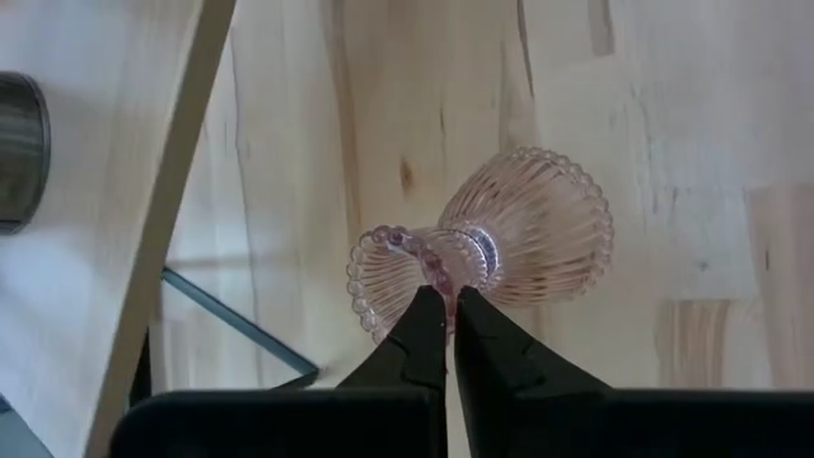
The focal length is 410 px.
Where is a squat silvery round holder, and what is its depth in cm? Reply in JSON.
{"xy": [23, 112], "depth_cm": 17.4}
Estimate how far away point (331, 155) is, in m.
0.291
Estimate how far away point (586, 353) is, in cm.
21.4
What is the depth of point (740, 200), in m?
0.187
